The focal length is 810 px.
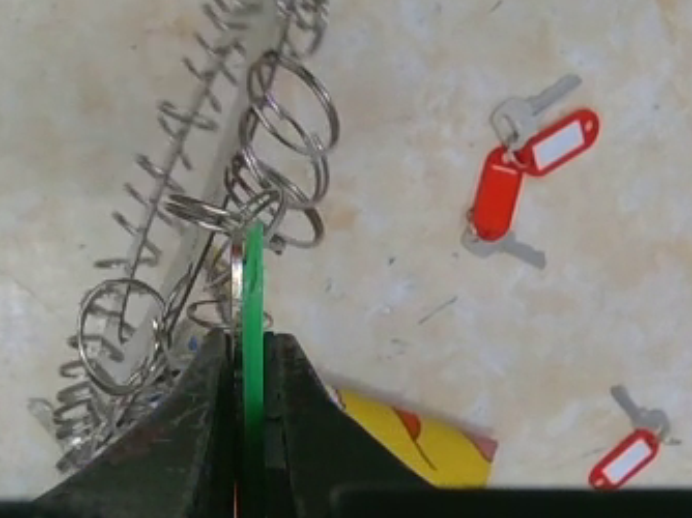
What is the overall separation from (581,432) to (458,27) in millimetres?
242

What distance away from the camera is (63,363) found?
0.363 metres

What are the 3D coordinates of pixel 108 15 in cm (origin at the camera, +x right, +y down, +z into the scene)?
(-10.0, -10.2, 33.2)

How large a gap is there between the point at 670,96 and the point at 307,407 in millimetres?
396

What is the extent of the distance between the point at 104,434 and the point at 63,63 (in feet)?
0.565

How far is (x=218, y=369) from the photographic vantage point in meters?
0.118

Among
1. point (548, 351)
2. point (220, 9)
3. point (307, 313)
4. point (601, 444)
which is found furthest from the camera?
point (601, 444)

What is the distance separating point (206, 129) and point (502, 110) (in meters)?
0.149

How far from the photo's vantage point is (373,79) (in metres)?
0.381

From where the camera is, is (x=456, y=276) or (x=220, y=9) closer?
(x=220, y=9)

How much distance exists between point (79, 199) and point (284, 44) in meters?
0.114

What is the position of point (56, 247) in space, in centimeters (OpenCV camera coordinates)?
(-12.7, -0.5, 34.9)

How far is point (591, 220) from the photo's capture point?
0.445m

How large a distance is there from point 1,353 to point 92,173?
91 millimetres

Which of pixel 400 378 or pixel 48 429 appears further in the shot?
pixel 400 378

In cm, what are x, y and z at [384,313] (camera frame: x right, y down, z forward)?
(1.9, 2.7, 41.5)

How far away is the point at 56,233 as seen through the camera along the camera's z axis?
13.66 inches

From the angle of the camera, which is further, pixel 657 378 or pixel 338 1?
pixel 657 378

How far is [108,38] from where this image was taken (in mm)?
334

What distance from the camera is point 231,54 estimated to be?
1.160 feet

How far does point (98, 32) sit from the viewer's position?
13.06 inches

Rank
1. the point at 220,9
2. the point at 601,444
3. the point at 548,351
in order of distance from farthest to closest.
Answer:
1. the point at 601,444
2. the point at 548,351
3. the point at 220,9

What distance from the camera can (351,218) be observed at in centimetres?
39.5
